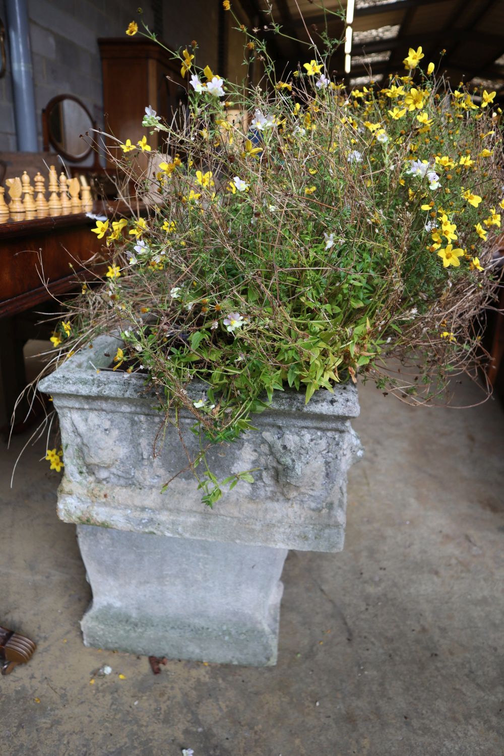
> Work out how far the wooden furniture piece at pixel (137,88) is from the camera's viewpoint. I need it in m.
Around 3.70 metres.
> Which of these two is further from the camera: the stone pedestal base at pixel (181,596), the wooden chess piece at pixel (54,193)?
The wooden chess piece is the farther one.
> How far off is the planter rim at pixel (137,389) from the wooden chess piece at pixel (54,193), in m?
Roughly 0.65 metres in a straight line.
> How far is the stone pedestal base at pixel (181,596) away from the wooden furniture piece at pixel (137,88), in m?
I get 3.00 metres.
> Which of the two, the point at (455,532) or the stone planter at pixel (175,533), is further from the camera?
The point at (455,532) sits farther back.
